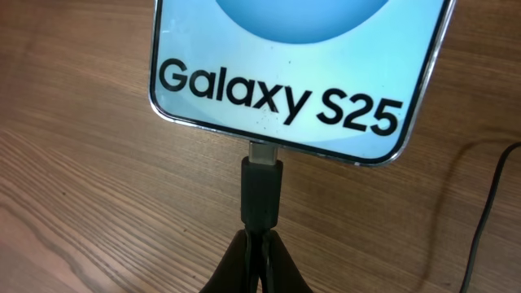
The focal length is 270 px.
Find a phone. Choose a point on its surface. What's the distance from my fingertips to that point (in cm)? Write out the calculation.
Where the fingertips would meet: at (257, 242), depth ≈ 9.5 cm
Phone: at (297, 74), depth ≈ 6.8 cm
Forward = object depth - fingertip depth = 6.8 - 9.5 = -2.7 cm
Right of the fingertips ≈ 1.0 cm
Down from the fingertips ≈ -5.3 cm
Total distance = √(forward² + right² + down²) = √((-2.7)² + 1.0² + (-5.3)²) = 6.0 cm
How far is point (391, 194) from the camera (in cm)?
26.8
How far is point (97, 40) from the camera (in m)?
0.422
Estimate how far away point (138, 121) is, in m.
0.366
